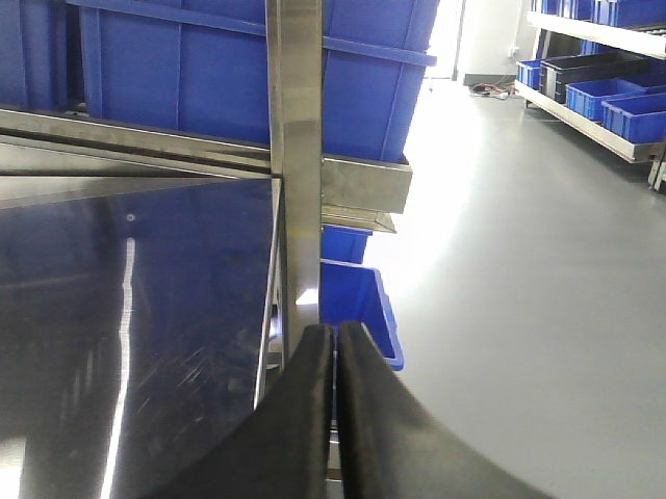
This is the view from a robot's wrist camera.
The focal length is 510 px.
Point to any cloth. Not found.
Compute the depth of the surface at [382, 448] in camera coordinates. 0.069m.
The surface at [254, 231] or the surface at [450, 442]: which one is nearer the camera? The surface at [450, 442].
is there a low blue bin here Yes.
